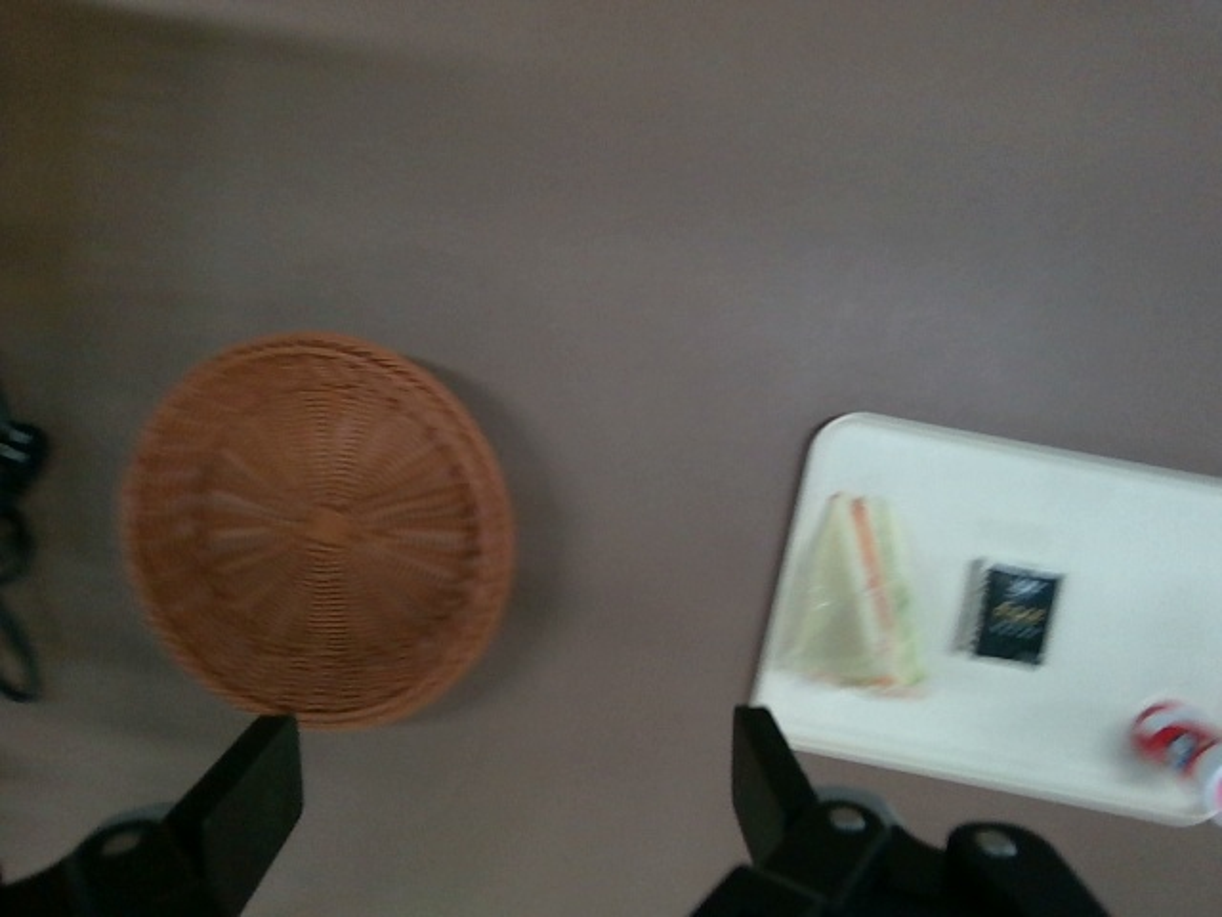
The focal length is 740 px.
The reddish-brown woven basket at (319, 526) has a width of 28.9 centimetres.
Relative to the camera, the reddish-brown woven basket at (319, 526) sits at a depth of 57.8 centimetres.
The z-distance from the camera to the tray at (1131, 533) is 55.6 centimetres.
